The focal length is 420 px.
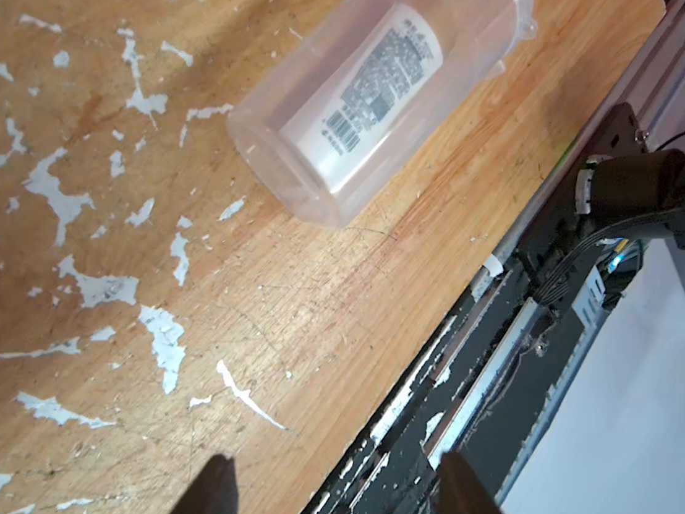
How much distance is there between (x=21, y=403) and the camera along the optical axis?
164 mm

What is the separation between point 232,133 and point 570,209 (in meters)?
0.282

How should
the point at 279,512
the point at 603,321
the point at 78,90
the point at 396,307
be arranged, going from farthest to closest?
the point at 603,321
the point at 396,307
the point at 279,512
the point at 78,90

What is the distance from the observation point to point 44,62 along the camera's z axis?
16.4 cm

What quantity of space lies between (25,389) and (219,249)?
9.2cm

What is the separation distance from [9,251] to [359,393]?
0.179m

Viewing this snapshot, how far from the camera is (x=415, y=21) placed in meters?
0.192

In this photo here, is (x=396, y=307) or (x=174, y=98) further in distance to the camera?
(x=396, y=307)

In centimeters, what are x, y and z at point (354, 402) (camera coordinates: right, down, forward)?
(0.7, 7.8, 24.2)

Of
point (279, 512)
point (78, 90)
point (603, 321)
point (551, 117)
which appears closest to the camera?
point (78, 90)

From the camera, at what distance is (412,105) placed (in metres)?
0.199

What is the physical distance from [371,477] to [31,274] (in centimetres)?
20.2

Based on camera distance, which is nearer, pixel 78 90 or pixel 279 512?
pixel 78 90

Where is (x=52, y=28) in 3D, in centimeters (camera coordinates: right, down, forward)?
(-11.9, -8.8, 16.5)

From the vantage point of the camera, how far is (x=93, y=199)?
175mm

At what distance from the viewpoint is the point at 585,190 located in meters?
0.338

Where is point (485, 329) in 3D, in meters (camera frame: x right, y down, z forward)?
(0.102, 0.048, 0.301)

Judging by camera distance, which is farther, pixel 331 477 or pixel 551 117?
pixel 551 117

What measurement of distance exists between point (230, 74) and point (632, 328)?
409mm

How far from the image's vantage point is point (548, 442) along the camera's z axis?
0.334 meters

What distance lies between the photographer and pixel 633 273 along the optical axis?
395 millimetres

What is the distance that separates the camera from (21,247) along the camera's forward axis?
162 mm

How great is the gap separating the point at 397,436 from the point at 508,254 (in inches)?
5.76
